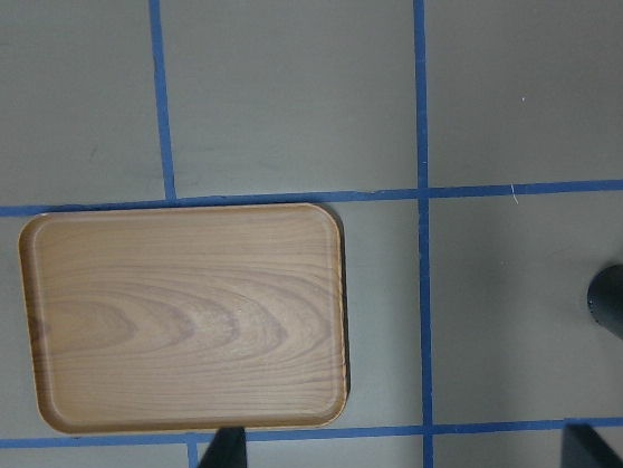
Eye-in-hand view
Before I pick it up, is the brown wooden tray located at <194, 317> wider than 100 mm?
Yes.
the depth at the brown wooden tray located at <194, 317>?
About 511 mm.
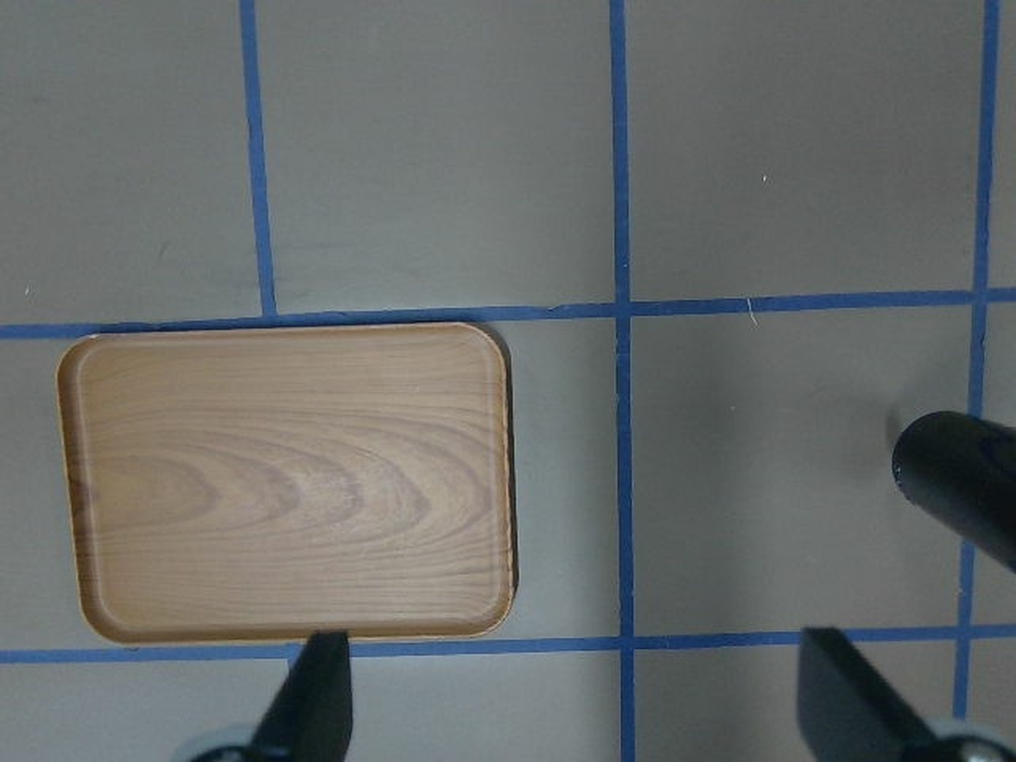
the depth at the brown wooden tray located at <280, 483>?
About 519 mm.
